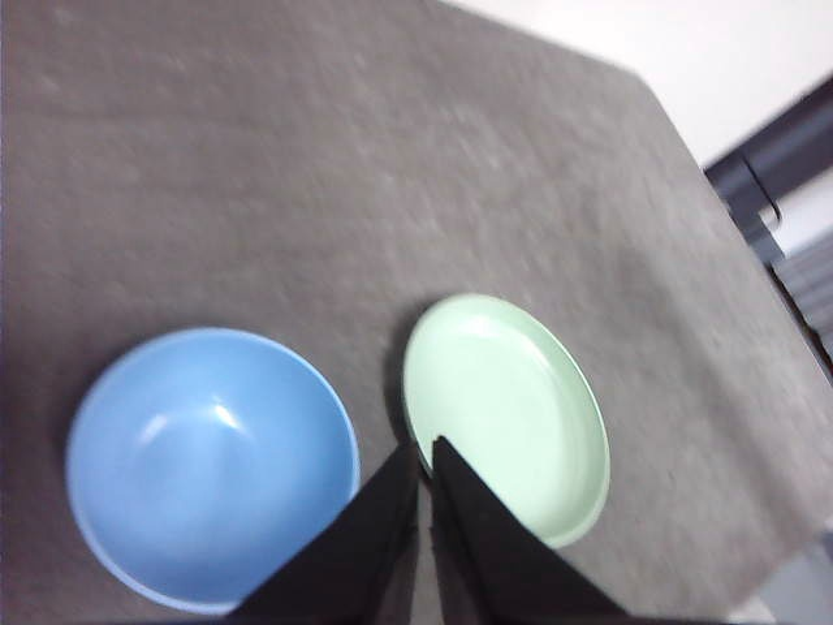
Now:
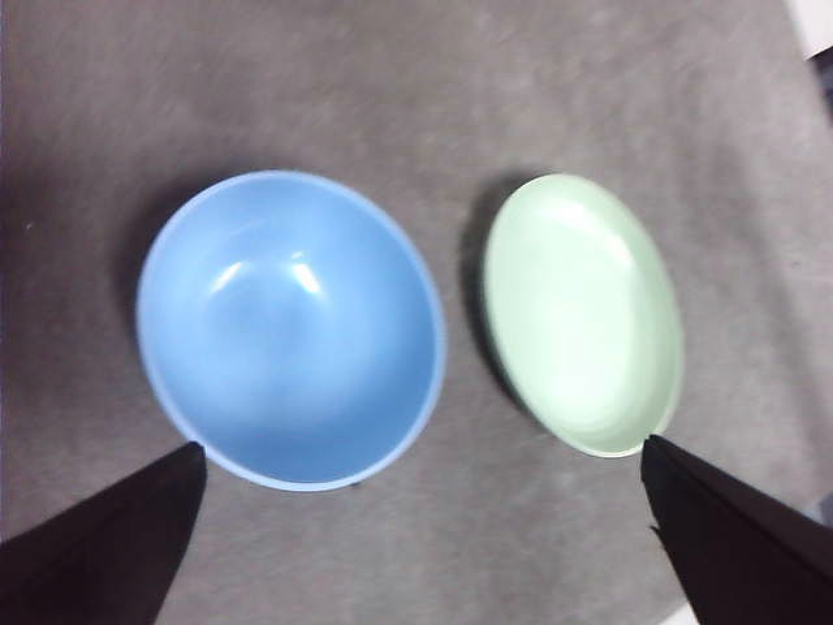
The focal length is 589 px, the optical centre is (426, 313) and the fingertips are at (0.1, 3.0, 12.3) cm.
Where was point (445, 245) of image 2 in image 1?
[369, 371]
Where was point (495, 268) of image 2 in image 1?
[411, 386]
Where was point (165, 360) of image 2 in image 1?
[97, 514]
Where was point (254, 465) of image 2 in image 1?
[187, 597]
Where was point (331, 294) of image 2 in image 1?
[252, 431]
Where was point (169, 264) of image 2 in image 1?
[96, 428]
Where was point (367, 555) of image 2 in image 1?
out of view
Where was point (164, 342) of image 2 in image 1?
[93, 497]
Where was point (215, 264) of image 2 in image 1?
[140, 421]
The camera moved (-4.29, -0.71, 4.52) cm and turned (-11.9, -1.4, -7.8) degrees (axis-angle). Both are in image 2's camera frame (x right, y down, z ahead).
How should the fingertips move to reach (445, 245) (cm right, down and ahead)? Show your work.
Same point in image 1: (369, 371)
Lens distortion: small
Without the rotation = (369, 371) rotated by (11.9, 1.4, 7.8) degrees = (384, 241)
Shift in x = 384 − 445 = -61 px
Pixels from centre = 384 − 426 = -42 px
Depth = (focal length × move right − pixels from centre × move ahead) / shift = (589 × (-4.29) − (-42) × 4.52) / (-61) = (-2526.81 − (-189.84)) / (-61) = -2336.97 / (-61) = 38.3 cm
Right of the camera = (x − centre x) × depth / focal length = (445 − 426) × 38.3 / 589 = 1.2 cm
Down from the camera = (y − centre y) × depth / focal length = (245 − 313) × 38.3 / 589 = -4.4 cm
Offset = (right, down, depth) − fingertips = (1.2, -4.4, 38.3) − (0.1, 3.0, 12.3) = (1.1, -7.4, 26.0) cm
Would closing now pinch that exact spot? no
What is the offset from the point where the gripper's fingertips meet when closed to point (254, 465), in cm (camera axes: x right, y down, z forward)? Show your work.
Same point in image 1: (187, 597)
Lens distortion: small
Without the rotation = (187, 597) rotated by (11.9, 1.4, 7.8) degrees = (193, 426)
Shift in x = 193 − 254 = -61 px
Pixels from centre = 193 − 426 = -233 px
Depth = (focal length × move right − pixels from centre × move ahead) / shift = (589 × (-4.29) − (-233) × 4.52) / (-61) = (-2526.81 − (-1053.16)) / (-61) = -1473.65 / (-61) = 24.2 cm
Right of the camera = (x − centre x) × depth / focal length = (254 − 426) × 24.2 / 589 = -7.1 cm
Down from the camera = (y − centre y) × depth / focal length = (465 − 313) × 24.2 / 589 = 6.2 cm
Offset = (right, down, depth) − fingertips = (-7.1, 6.2, 24.2) − (0.1, 3.0, 12.3) = (-7.2, 3.2, 11.9) cm
Would closing now pinch that exact spot? no
